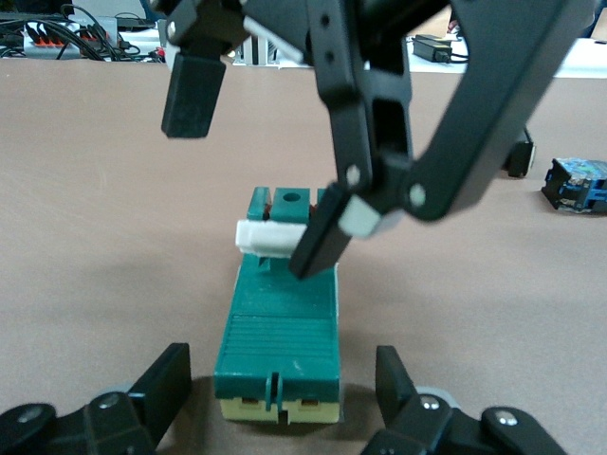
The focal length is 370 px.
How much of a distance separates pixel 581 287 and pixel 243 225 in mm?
194

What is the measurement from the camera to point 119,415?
103 mm

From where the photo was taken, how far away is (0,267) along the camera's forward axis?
0.203 m

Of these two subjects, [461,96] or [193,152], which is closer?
[461,96]

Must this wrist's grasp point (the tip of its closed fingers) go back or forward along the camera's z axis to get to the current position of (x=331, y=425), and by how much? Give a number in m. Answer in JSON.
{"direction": "back", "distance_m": 0.026}

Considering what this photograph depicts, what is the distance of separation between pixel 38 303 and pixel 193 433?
11.1cm

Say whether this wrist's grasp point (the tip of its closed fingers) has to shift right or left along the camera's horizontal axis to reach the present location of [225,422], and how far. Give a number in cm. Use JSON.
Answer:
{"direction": "left", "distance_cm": 2.0}

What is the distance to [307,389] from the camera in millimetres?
123

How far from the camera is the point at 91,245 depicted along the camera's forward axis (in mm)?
222

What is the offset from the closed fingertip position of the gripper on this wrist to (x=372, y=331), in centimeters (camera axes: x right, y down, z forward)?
(4.2, -1.4, 1.2)

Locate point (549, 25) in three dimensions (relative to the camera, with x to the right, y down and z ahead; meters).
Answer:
(0.052, -0.044, 0.078)

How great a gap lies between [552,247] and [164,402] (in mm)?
243

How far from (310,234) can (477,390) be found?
0.098 m

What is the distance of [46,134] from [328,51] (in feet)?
1.211

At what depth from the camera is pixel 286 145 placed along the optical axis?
14.26 inches

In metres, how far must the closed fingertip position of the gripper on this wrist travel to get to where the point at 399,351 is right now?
0.054

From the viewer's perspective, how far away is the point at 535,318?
7.34 inches

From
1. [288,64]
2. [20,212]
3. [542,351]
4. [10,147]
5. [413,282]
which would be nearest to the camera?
[542,351]

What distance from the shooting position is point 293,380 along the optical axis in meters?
0.121

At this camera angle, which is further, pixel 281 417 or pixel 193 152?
pixel 193 152

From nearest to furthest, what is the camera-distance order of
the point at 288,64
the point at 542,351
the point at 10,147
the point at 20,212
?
1. the point at 542,351
2. the point at 20,212
3. the point at 10,147
4. the point at 288,64

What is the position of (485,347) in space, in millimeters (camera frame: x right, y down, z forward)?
(84, 54, 171)

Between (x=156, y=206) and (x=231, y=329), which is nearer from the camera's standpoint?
(x=231, y=329)

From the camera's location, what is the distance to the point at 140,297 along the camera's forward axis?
0.621 feet

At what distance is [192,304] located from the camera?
18.6 centimetres

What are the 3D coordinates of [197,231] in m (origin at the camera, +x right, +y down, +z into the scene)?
(-0.070, 0.000, 0.238)

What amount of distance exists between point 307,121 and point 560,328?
0.320 metres
